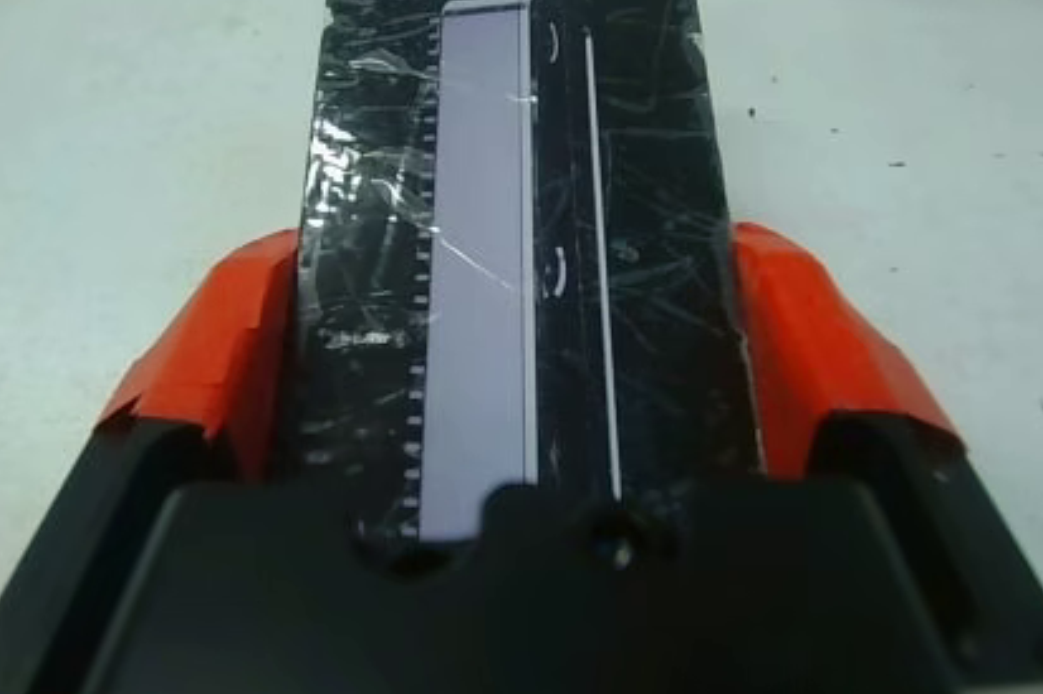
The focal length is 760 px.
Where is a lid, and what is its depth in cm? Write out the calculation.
Pixel: (513, 162)
Endpoints: (305, 232), (729, 249)
Apparent size = √((729 − 305)² + (249 − 232)²) = 424 px
True size ≈ 6.1 cm
Depth = focal length × true size ÷ apparent size = 760 × 6.1 ÷ 424 = 10.9 cm
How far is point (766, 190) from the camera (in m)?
0.149
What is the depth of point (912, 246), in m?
0.144
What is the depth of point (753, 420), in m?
0.097
